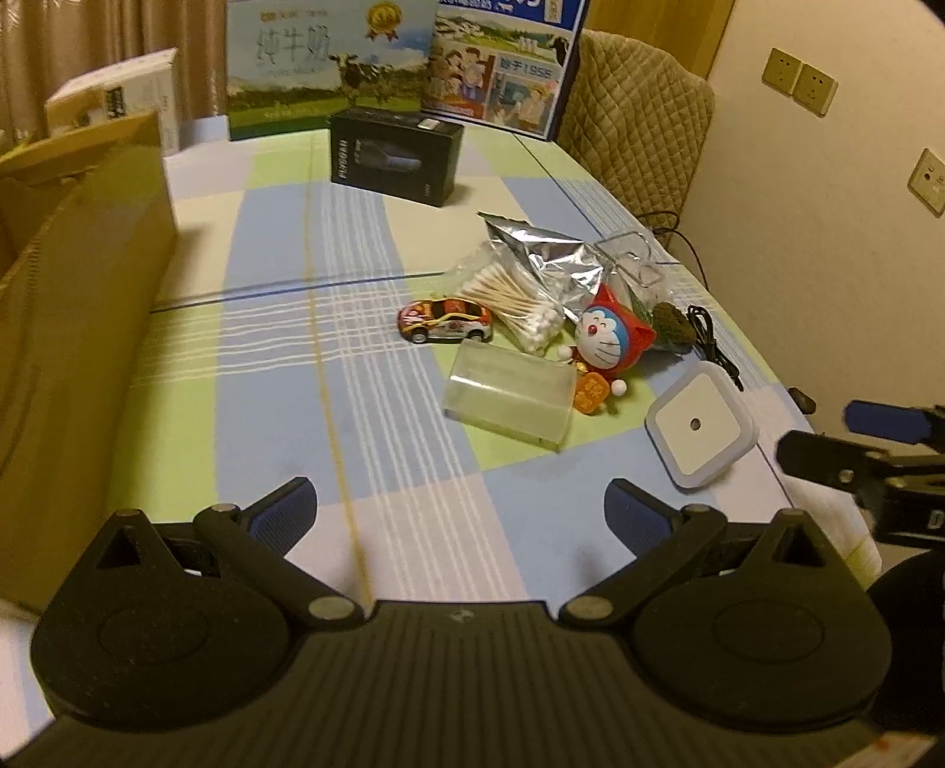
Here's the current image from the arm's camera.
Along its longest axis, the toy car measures 2.5 inches.
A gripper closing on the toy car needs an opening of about 1.2 inches.
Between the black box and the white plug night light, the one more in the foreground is the white plug night light.
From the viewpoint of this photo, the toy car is 11.3 inches away.
